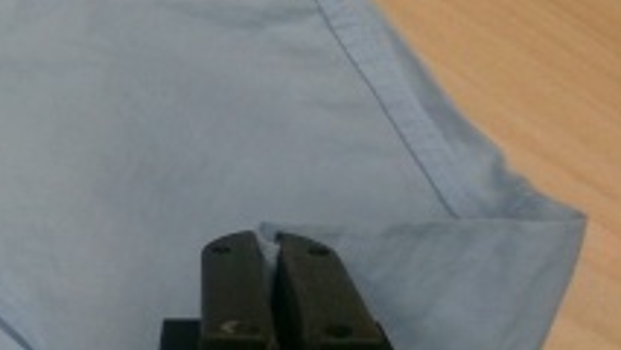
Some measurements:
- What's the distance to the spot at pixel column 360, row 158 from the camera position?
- about 0.160m
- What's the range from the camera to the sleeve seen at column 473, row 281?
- about 0.146m
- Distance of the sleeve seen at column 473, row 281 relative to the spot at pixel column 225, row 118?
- about 0.069m
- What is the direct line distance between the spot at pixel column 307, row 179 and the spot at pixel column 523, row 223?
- about 0.051m
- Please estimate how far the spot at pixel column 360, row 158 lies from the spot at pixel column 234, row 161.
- about 0.030m
